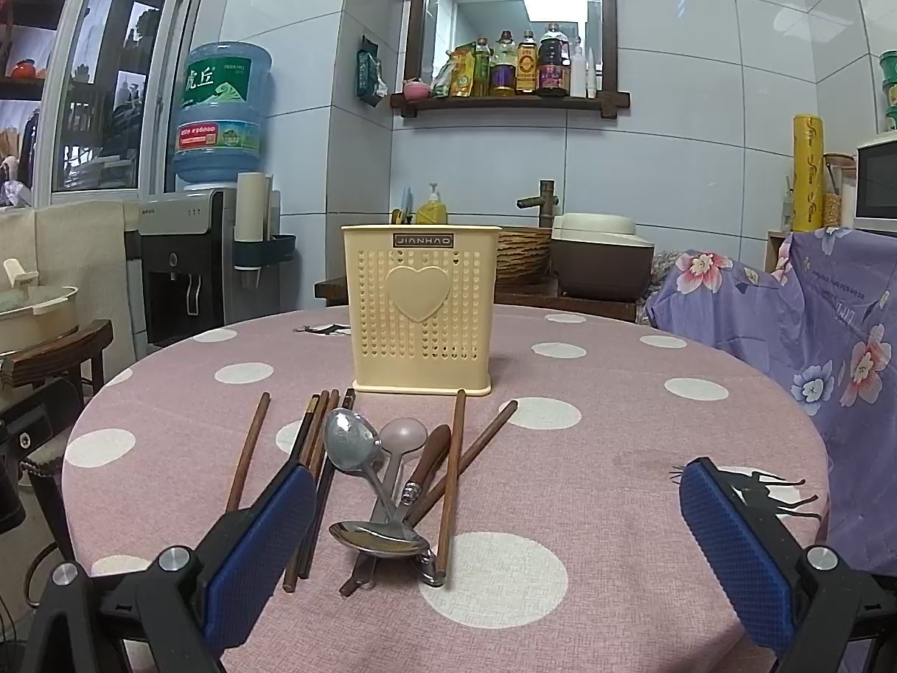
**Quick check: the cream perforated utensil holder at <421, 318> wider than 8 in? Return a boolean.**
False

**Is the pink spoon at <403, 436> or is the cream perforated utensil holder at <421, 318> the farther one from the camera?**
The cream perforated utensil holder

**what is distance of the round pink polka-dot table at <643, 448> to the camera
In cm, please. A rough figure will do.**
About 32 cm

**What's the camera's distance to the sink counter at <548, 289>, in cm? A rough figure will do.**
About 109 cm

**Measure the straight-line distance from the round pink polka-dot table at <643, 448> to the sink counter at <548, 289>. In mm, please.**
About 786 mm

